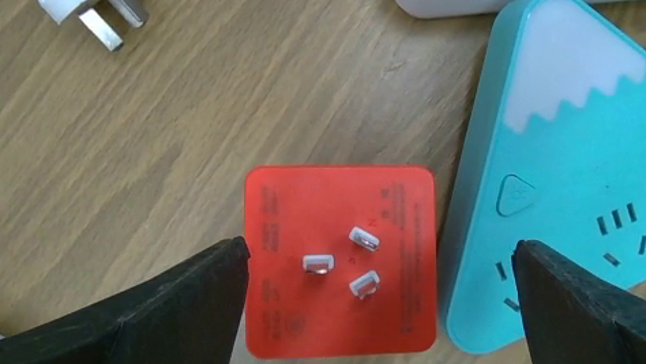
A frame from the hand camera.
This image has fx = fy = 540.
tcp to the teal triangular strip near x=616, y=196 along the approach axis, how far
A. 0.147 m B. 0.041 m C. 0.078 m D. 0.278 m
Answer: B
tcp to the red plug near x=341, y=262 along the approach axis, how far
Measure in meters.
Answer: 0.006 m
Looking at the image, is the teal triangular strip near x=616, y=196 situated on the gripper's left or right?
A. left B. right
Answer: B
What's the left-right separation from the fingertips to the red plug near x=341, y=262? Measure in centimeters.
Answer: Left: 1.3 cm
